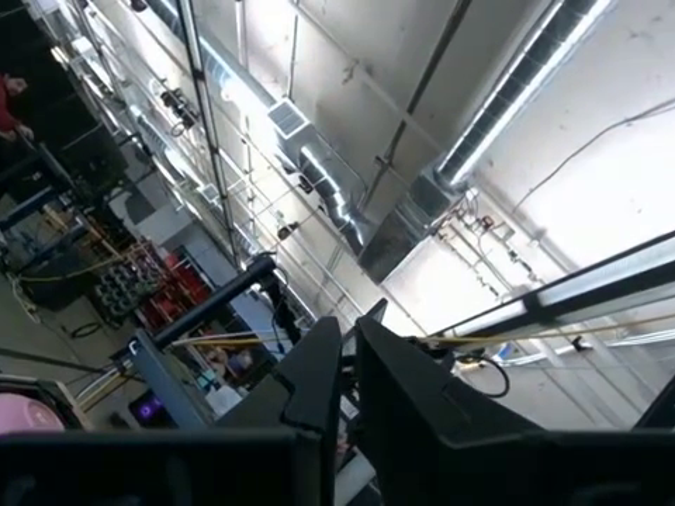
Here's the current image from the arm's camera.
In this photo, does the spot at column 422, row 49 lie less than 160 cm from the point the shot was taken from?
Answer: no
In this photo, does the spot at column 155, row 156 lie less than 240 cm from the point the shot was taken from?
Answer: no
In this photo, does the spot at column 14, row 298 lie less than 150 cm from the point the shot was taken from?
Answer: no
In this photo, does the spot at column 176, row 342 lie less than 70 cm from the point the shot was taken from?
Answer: no
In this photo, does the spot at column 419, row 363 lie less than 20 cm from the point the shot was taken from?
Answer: yes
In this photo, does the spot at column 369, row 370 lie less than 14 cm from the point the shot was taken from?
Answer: yes
